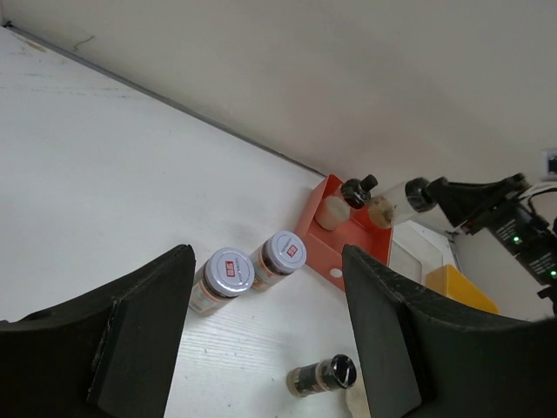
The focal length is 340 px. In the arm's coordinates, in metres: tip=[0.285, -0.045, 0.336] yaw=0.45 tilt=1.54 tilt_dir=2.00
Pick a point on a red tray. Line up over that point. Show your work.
Red tray: pixel (316, 239)
Going straight down, the gripper lands at: (118, 382)
Gap right in the image ≈ 0.243 m
Gap up in the image ≈ 0.234 m
Image right, in the arm's axes = (cos(yaw), sin(yaw)) = (cos(0.45), sin(0.45)) = (0.900, 0.435)
Image up, in the arm's axes = (-sin(yaw), cos(yaw)) = (-0.435, 0.900)
Move = gap right · image right + gap up · image up = 0.243 · (0.900, 0.435) + 0.234 · (-0.435, 0.900) = (0.117, 0.316) m
Goal = tip + move = (0.285, -0.045) + (0.117, 0.316) = (0.402, 0.271) m
Distance to move = √(0.117² + 0.316²) = 0.337 m
Lined up already (within 0.02 m)? 0.337 ≥ 0.02, so no
